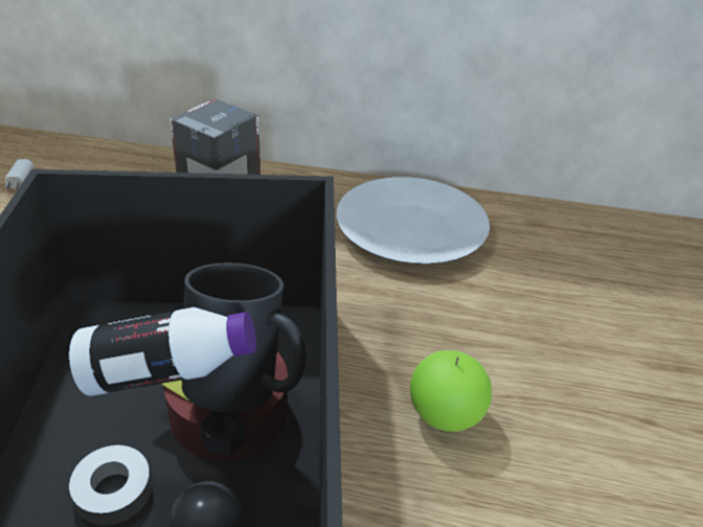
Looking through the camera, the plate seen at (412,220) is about 895 mm away.
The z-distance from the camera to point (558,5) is 808 mm.
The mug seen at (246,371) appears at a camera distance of 512 mm.
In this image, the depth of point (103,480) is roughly 554 mm.
